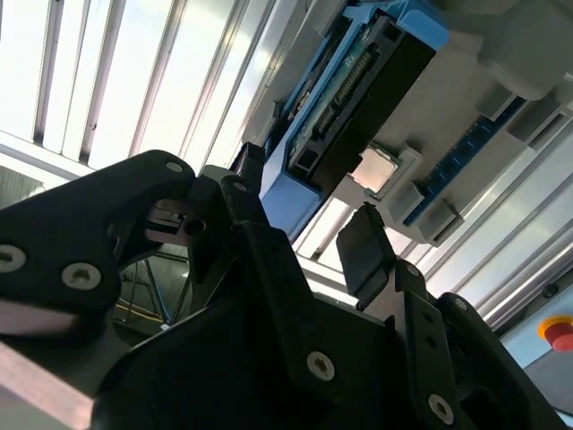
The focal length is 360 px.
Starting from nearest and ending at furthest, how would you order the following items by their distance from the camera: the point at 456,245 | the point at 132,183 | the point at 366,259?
the point at 132,183 → the point at 366,259 → the point at 456,245

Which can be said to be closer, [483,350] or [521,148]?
[483,350]

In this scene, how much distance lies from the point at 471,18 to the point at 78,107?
291 millimetres

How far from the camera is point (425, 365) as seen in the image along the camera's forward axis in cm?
7.7

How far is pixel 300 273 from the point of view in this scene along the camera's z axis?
0.084 meters

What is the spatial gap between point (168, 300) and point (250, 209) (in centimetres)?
153.3

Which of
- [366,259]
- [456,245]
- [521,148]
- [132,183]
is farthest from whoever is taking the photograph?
[456,245]

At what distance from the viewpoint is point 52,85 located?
28.6cm

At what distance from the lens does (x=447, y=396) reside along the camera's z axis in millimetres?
73

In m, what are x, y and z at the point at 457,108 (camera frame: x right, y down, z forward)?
(0.135, -0.082, 0.277)

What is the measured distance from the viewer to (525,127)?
0.889 ft

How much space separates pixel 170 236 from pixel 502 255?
372 millimetres

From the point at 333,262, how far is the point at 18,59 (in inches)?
12.92

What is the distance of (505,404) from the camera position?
8.7 centimetres

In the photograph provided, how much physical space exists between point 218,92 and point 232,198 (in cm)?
20.8

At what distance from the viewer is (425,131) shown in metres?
0.287

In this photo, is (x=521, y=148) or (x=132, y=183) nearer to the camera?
(x=132, y=183)

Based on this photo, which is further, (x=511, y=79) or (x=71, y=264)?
(x=511, y=79)

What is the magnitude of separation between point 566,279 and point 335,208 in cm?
25.2

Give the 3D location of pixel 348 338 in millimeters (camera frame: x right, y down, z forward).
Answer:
(15, 30, 84)

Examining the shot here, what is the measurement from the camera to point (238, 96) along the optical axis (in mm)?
287

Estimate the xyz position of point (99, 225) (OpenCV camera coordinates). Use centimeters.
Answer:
(-3.8, 0.2, 7.3)

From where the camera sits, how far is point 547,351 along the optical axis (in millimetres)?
390
